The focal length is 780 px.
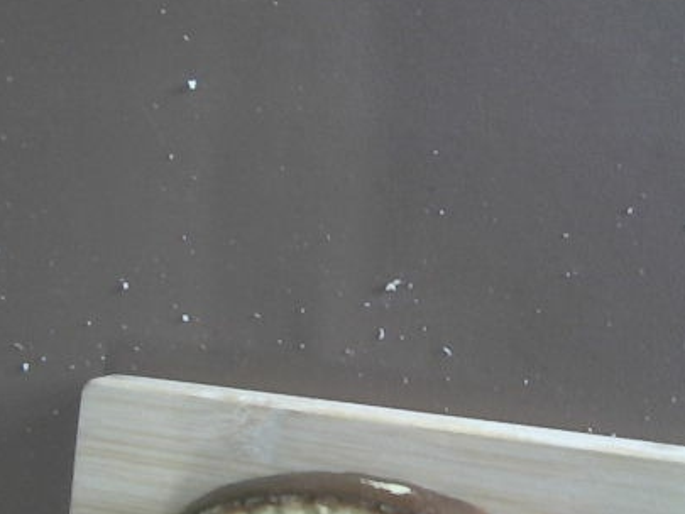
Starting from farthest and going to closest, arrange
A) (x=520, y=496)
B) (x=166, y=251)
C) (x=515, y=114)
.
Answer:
(x=166, y=251) → (x=515, y=114) → (x=520, y=496)

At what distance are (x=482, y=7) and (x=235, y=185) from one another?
0.281ft

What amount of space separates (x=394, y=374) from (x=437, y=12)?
0.102m

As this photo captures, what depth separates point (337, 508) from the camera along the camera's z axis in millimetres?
183

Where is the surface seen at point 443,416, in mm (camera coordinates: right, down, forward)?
(28, 44, 212)

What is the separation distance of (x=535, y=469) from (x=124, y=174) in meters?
0.146

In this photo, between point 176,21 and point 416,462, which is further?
point 176,21

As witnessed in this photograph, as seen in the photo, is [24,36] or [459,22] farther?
[24,36]

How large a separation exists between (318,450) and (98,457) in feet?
0.207

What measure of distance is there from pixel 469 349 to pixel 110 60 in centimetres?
13.8

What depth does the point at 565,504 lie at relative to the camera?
19.1cm

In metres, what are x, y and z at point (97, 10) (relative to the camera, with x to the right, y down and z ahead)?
(-0.074, -0.074, 0.244)

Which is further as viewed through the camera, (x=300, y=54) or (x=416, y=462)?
(x=300, y=54)

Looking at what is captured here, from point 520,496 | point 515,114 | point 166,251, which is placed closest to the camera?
point 520,496

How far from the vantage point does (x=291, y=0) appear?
0.755 ft

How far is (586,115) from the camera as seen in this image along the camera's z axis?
0.688 ft

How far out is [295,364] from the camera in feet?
0.737

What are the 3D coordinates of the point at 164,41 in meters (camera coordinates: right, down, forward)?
(-0.053, -0.064, 0.239)

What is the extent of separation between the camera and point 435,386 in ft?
0.706

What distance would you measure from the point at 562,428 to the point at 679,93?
0.094 meters

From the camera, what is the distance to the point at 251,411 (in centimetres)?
21.0

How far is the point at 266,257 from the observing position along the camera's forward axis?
0.228 m

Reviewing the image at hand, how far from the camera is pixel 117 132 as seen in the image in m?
0.241
